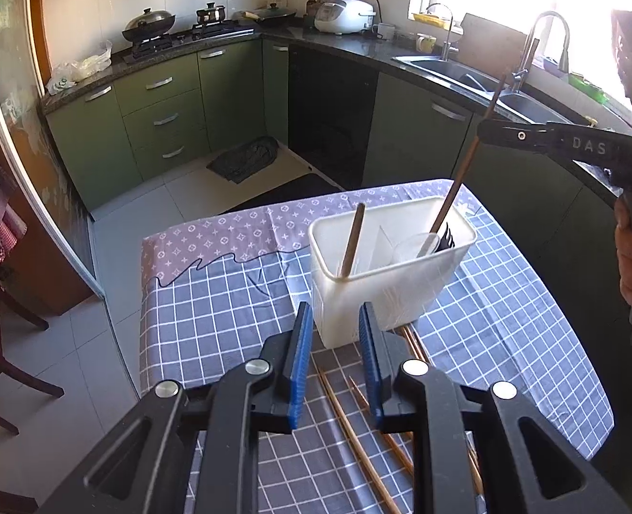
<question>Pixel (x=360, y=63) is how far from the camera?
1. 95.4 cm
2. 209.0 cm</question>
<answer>1</answer>
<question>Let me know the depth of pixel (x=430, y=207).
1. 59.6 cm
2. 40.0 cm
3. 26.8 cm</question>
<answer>3</answer>
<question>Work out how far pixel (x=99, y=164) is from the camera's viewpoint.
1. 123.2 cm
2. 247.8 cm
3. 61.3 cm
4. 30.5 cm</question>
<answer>1</answer>
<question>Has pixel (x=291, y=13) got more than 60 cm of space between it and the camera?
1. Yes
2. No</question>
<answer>1</answer>
